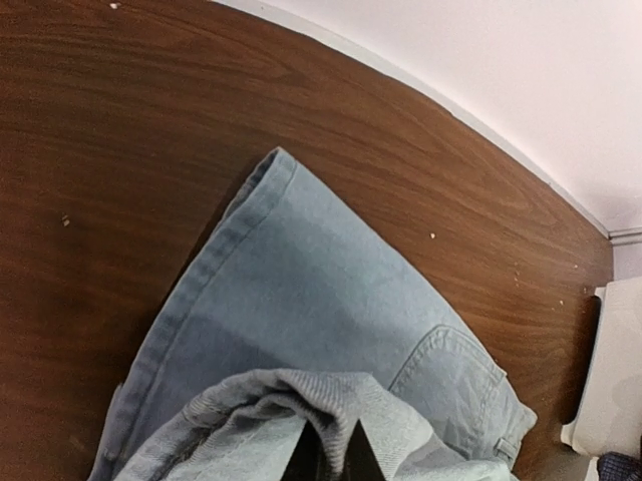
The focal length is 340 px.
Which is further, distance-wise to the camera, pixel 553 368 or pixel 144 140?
pixel 553 368

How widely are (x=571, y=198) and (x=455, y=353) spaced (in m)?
0.386

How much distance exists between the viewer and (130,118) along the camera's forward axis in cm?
17.1

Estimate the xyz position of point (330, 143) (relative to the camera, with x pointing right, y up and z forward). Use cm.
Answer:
(0.1, 7.7, 23.6)

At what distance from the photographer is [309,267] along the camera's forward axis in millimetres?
213

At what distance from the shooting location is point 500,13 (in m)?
0.204

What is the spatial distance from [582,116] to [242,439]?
43.7 centimetres

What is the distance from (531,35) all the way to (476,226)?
0.621ft

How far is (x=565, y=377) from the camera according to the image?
1.299 ft

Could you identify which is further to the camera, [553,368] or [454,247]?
[553,368]

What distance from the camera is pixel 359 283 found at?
9.00 inches

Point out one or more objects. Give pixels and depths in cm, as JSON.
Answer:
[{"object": "jeans", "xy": [331, 402], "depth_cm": 8.8}]

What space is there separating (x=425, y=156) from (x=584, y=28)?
7.60 inches

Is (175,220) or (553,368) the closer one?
(175,220)

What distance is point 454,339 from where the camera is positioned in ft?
0.871

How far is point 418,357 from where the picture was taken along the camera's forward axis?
24.4 centimetres

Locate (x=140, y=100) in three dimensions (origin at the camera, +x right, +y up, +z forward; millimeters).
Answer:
(-118, 94, 174)

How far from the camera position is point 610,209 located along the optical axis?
0.487m
